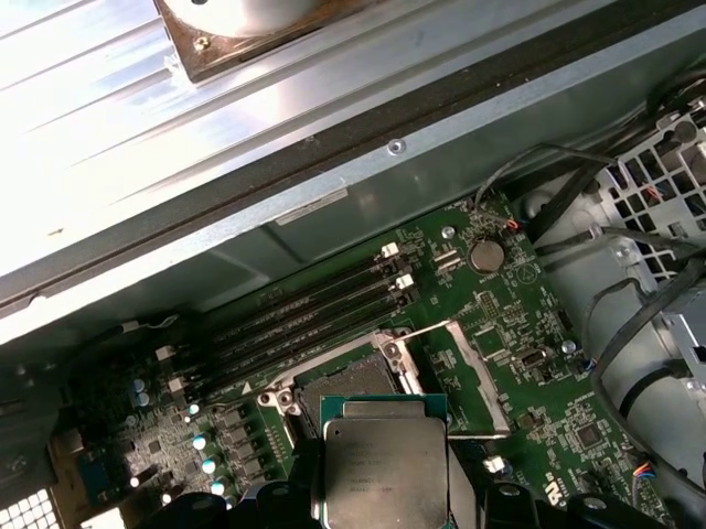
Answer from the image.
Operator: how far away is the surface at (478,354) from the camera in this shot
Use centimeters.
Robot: 27
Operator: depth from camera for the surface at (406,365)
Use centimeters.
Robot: 26
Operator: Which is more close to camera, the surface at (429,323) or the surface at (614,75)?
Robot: surface at (614,75)
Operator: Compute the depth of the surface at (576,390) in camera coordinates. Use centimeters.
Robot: 26
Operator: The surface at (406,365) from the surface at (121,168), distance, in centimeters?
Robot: 24
